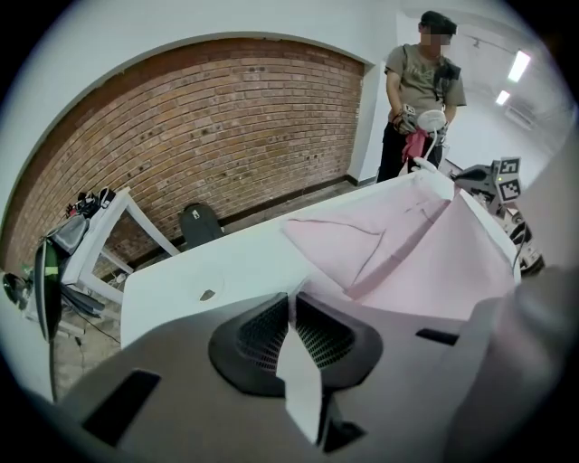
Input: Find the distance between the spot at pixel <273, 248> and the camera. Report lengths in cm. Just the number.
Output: 21.2
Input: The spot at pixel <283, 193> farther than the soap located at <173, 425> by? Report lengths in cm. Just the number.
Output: Soap not found
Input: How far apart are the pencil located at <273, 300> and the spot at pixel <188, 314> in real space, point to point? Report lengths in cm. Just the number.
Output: Not in the image
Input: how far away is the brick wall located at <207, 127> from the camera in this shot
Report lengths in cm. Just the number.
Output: 69.7
